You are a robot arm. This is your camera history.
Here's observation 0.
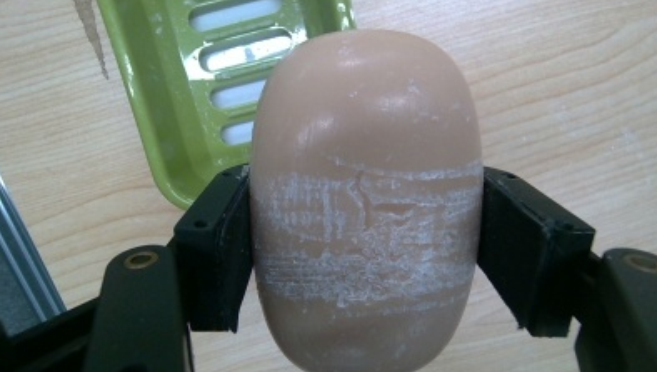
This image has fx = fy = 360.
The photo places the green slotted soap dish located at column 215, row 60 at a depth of 166 millimeters.
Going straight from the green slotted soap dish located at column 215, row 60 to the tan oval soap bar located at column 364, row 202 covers 123 millimeters.
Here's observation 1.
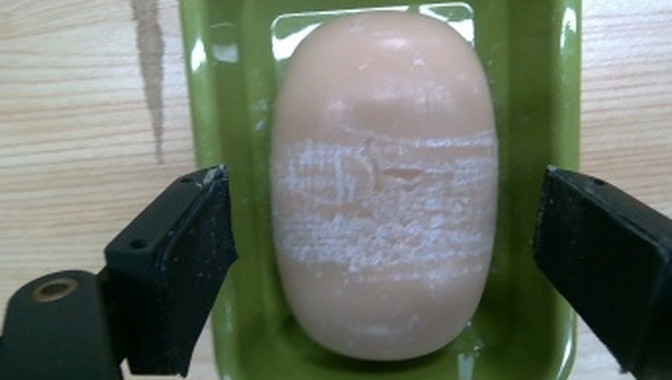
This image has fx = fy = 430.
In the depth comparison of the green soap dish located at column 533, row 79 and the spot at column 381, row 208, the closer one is the spot at column 381, row 208.
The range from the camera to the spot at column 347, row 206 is 83 millimeters.
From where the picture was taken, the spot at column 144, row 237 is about 66 millimeters away.
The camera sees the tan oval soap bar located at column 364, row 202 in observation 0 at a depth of 78 millimeters.
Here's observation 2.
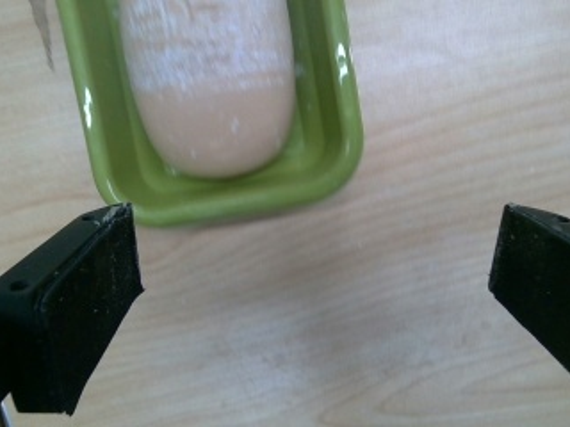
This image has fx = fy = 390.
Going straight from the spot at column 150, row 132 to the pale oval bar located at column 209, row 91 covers 26 millimeters.
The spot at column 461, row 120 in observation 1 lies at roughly 79 millimeters from the camera.
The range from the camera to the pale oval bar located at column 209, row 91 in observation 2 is 126 millimeters.
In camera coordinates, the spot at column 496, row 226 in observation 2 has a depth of 170 millimeters.
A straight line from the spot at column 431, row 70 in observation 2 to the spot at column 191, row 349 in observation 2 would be 161 millimeters long.
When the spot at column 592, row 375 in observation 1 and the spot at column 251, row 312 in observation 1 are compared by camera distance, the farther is the spot at column 592, row 375 in observation 1.
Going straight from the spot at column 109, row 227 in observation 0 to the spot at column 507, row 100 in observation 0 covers 214 millimeters.
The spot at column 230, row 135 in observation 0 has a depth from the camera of 173 millimeters.
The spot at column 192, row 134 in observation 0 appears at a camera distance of 164 millimeters.
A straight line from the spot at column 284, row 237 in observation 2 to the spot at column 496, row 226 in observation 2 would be 92 millimeters long.
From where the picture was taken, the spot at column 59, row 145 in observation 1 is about 141 millimeters away.
